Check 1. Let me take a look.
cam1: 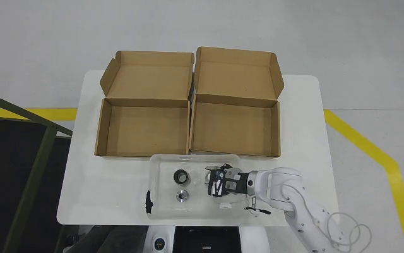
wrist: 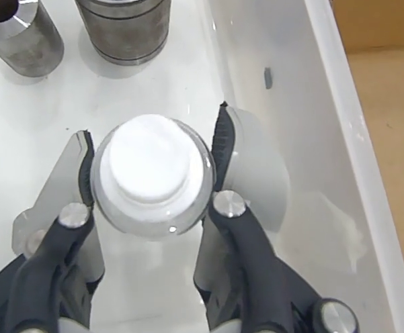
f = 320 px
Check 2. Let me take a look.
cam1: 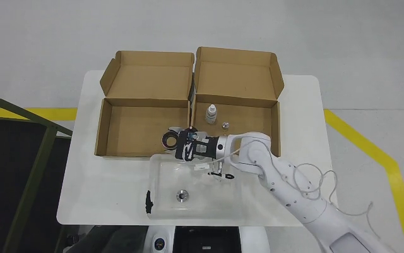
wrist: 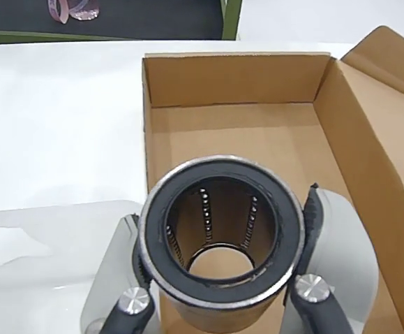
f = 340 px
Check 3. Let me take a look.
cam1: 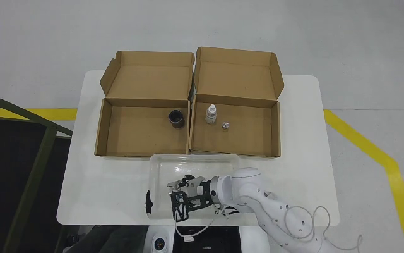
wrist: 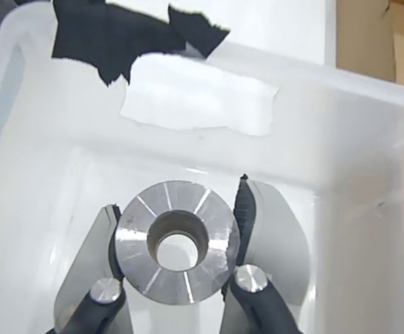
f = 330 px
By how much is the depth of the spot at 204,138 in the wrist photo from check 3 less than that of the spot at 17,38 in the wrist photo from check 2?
53.4 centimetres
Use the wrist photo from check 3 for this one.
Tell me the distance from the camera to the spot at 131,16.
13.0 centimetres
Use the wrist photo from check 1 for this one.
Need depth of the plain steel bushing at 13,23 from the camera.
14.0 centimetres
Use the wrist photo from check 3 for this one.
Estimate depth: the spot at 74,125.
20.2 centimetres
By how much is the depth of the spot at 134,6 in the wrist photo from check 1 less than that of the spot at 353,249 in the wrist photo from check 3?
5.2 centimetres
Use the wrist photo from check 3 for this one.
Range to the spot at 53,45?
14.0 centimetres
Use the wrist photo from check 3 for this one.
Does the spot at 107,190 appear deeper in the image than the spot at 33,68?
yes
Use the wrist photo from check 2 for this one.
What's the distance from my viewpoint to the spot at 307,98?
41.9 centimetres
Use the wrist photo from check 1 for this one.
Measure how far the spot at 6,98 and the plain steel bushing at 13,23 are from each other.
6.1 centimetres
